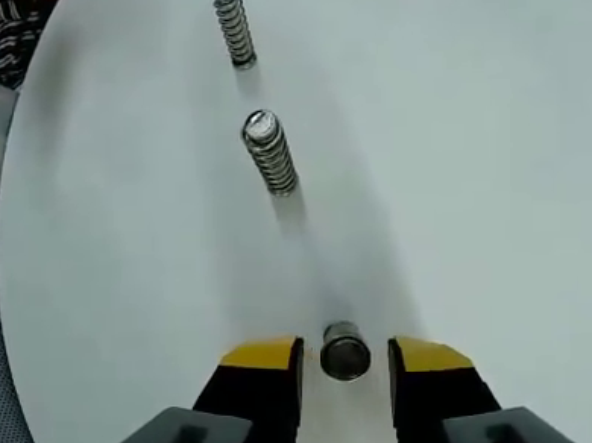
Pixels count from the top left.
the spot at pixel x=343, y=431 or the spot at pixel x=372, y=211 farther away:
spot at pixel x=372, y=211
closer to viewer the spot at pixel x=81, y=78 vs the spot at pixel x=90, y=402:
spot at pixel x=90, y=402
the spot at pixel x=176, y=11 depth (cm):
22.6
